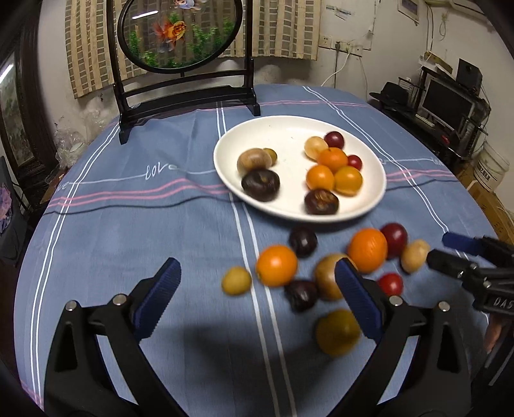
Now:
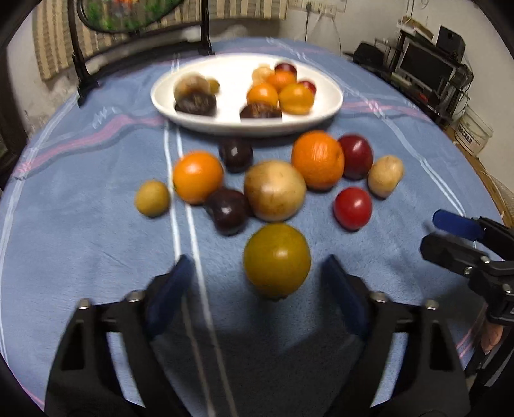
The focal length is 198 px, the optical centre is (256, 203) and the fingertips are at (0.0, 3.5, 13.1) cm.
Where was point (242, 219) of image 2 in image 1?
[314, 302]
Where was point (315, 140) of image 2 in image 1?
[368, 237]
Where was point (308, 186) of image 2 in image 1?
[359, 271]
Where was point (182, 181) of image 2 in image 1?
[267, 272]
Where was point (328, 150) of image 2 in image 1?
[377, 246]
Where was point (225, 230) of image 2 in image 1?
[301, 310]
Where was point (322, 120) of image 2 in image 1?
[371, 208]
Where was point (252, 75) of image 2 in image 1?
[305, 146]
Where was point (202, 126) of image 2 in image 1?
[273, 213]
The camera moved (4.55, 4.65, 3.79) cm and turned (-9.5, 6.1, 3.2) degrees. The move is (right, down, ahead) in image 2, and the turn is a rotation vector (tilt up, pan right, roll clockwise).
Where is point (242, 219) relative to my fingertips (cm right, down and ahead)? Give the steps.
Match in image 1: (314, 302)
Lens distortion: too large to triangulate
Depth by eye ~ 12.5 cm
Right of the camera = (x - centre x) * depth / focal length = (242 - 256) * 12.5 / 198 = -0.9 cm
Down from the camera = (y - centre y) * depth / focal length = (219 - 203) * 12.5 / 198 = 1.0 cm
Offset = (right, down, depth) - fingertips = (-0.9, 1.0, 12.5) - (0.0, 3.5, 13.1) = (-0.9, -2.5, -0.6) cm
Would closing now pinch that exact spot? no
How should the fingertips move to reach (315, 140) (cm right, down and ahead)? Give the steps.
Match in image 1: (368, 237)
Lens distortion: too large to triangulate
Depth by eye ~ 13.9 cm
Right of the camera ~ 4.4 cm
Down from the camera ~ -4.7 cm
Offset = (right, down, depth) - fingertips = (4.4, -4.7, 13.9) - (0.0, 3.5, 13.1) = (4.4, -8.2, 0.8) cm
Would closing now pinch that exact spot? no
